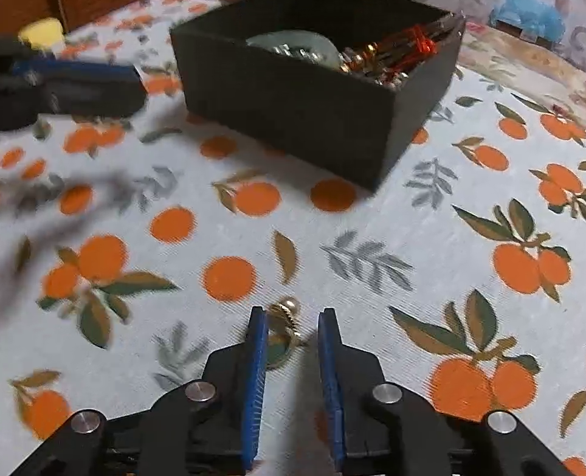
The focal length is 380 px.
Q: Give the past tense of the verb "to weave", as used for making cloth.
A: The past tense of "to weave" is "wove".
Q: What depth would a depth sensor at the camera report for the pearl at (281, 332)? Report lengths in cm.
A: Around 13.3 cm
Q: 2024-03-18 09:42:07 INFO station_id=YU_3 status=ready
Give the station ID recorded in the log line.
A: The station ID is YU_3.
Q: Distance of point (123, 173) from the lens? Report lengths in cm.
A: Around 18.4 cm
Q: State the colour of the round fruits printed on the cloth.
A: Orange
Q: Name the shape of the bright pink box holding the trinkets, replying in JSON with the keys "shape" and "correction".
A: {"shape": "rectangular", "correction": "The box is black, not bright pink."}
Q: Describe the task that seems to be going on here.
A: Picking up a small piece of jewellery
